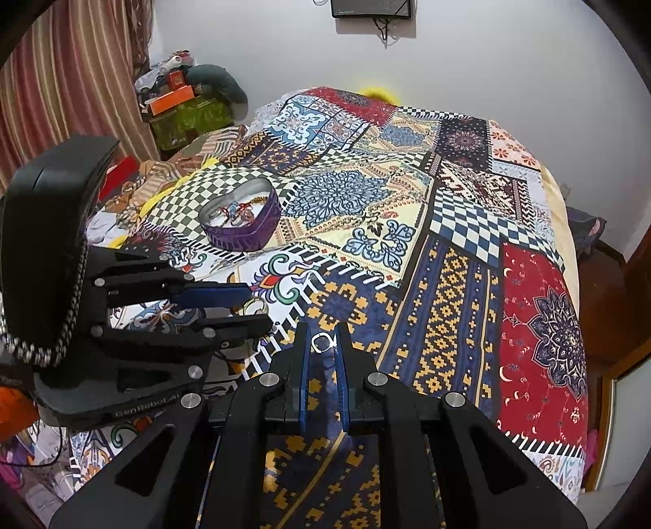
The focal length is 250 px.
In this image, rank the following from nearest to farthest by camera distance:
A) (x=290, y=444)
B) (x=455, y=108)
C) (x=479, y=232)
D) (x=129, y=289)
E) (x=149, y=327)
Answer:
(x=290, y=444) < (x=129, y=289) < (x=149, y=327) < (x=479, y=232) < (x=455, y=108)

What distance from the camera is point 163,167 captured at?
81.9 cm

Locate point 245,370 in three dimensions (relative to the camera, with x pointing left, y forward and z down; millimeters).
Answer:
(43, 139, 61)

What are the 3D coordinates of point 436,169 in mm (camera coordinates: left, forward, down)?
(-191, 347, -159)

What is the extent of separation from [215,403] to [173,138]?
1.774 m

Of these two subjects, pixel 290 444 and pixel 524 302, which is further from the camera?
pixel 524 302

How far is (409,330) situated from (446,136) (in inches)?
23.45

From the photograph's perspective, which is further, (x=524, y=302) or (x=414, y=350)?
(x=524, y=302)

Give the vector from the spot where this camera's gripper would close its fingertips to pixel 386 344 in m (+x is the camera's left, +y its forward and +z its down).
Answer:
(-0.042, 0.018, 0.010)

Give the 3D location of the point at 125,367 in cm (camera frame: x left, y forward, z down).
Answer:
(8.6, 8.3, 4.4)

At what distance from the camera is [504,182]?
39.2 cm

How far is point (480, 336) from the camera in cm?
15.6

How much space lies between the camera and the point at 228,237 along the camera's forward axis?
0.848 ft

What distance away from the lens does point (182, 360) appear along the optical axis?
0.337 feet

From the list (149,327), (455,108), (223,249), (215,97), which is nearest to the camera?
(149,327)

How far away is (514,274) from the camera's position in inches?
7.42

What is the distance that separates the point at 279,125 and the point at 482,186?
0.438 metres

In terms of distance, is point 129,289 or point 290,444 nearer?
point 290,444

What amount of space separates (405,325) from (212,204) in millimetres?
264

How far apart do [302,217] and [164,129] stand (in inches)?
64.75

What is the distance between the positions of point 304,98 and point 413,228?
0.531 meters

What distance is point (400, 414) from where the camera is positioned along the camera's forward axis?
0.198 feet

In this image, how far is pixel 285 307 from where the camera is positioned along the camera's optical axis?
0.174m

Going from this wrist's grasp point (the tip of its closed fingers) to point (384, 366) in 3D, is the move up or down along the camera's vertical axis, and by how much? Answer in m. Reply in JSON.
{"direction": "down", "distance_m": 0.020}

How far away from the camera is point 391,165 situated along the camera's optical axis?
0.328m

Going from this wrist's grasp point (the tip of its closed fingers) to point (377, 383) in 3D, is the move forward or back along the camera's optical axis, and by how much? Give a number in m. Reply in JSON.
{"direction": "back", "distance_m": 0.055}

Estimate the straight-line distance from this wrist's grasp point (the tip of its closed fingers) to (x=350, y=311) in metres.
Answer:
0.046
